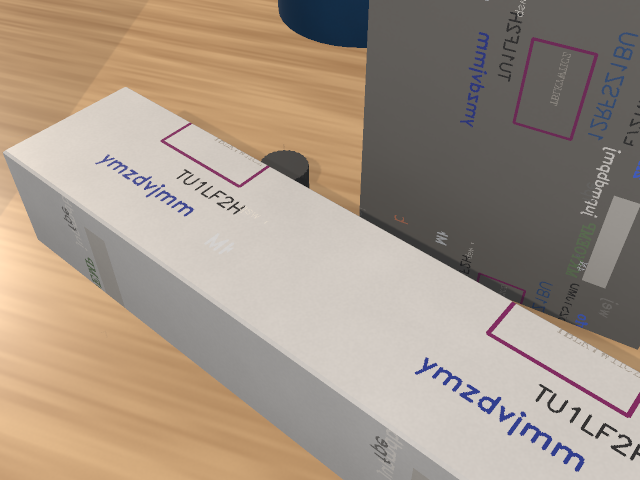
Prompt: Say which is nearer to the lens: the point at (300, 173) or the point at (633, 284). Format: JSON
Response: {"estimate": "point at (633, 284)"}

Prompt: Which is the more distant of the point at (264, 385) and the point at (513, 394)? Format: JSON
Response: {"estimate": "point at (264, 385)"}

Prompt: Could you estimate how far the point at (158, 329) is from the camera in mm? Format: JSON
Response: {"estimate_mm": 207}

Prompt: Tell me if the point at (394, 39) is beyond 400 millimetres from the camera. Format: JSON
Response: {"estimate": false}

Prompt: Say the depth of the point at (520, 254). In mm, please. Format: JSON
Response: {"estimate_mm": 205}

